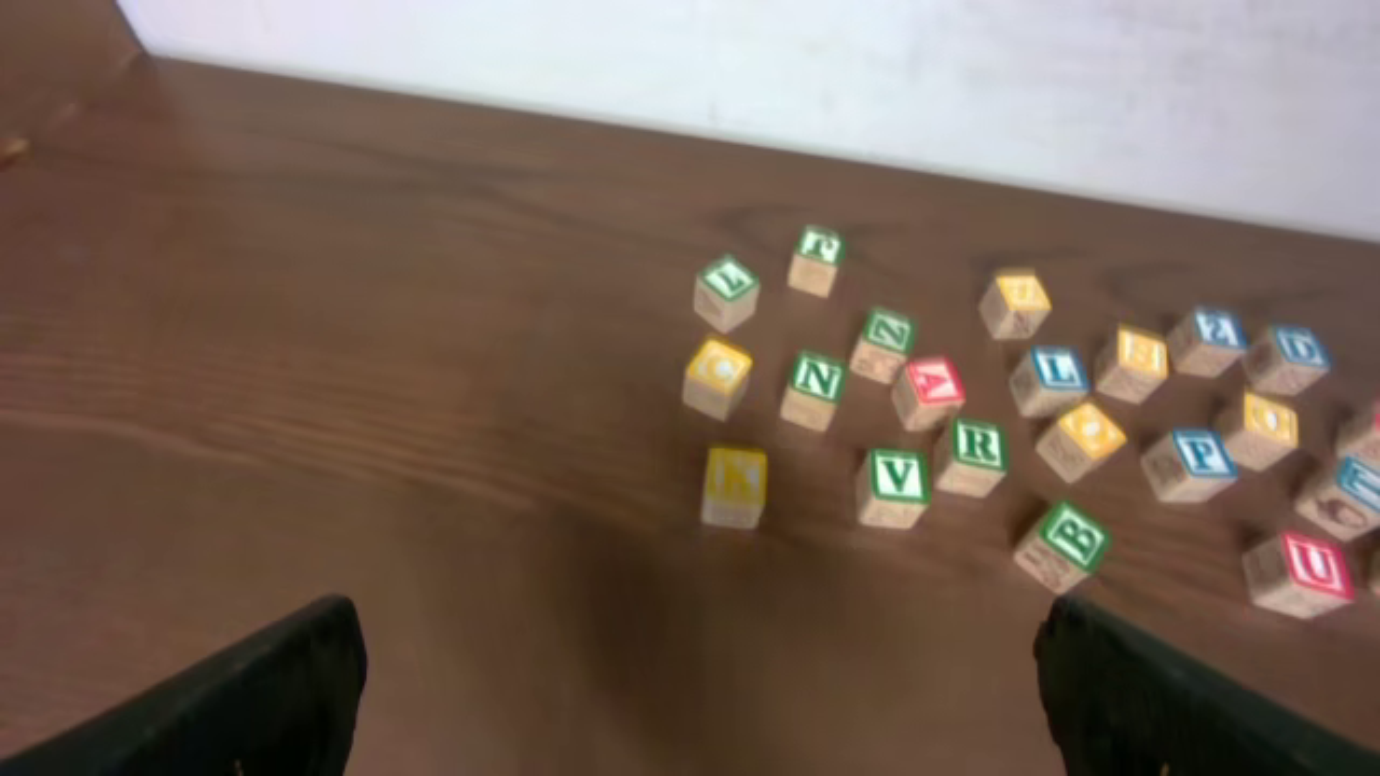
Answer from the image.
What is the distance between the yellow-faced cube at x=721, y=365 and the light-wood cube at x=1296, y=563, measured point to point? 31.7 cm
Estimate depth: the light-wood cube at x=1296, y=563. 35.8 cm
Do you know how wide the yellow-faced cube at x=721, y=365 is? 3.6 cm
